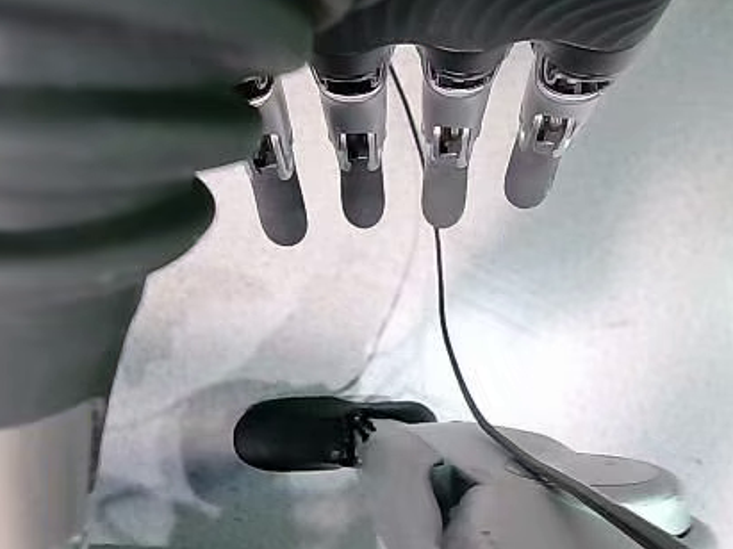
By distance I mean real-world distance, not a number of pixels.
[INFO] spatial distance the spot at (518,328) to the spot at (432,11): 54.7 centimeters
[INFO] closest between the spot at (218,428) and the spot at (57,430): The spot at (57,430)
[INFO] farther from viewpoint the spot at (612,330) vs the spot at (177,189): The spot at (612,330)
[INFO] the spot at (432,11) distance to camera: 7.9 centimeters
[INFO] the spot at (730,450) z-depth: 59.9 centimeters
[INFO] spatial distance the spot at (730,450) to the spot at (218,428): 55.4 centimeters
